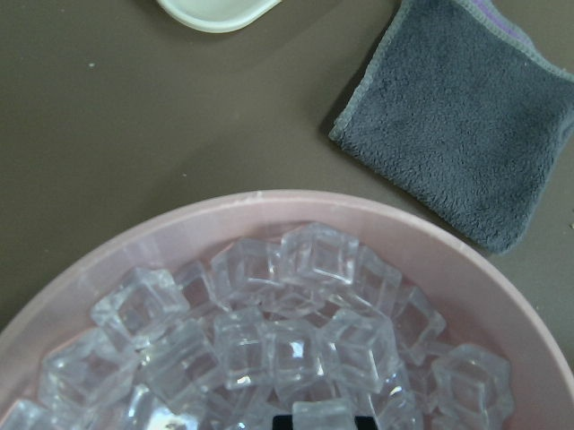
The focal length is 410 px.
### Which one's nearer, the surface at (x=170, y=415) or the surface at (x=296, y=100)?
The surface at (x=170, y=415)

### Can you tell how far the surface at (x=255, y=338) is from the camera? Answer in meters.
0.157m

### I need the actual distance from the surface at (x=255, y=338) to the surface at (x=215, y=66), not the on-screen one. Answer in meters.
0.149m

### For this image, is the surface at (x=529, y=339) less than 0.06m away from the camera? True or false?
False

